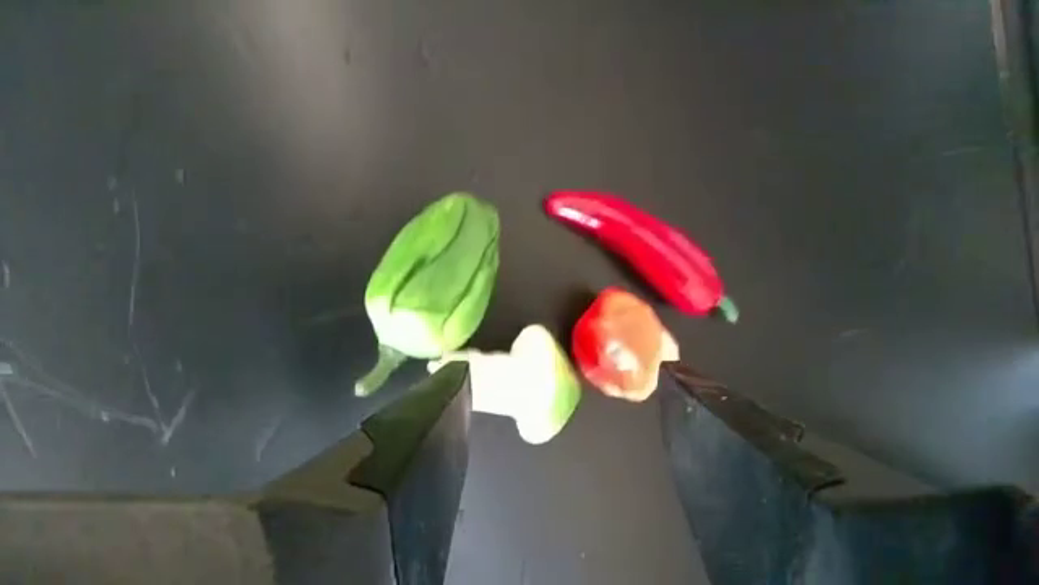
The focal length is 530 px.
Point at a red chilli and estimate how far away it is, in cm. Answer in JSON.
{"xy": [655, 246], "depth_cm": 13.1}
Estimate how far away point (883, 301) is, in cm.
16.7
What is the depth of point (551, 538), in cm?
14.6
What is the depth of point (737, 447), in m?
0.07
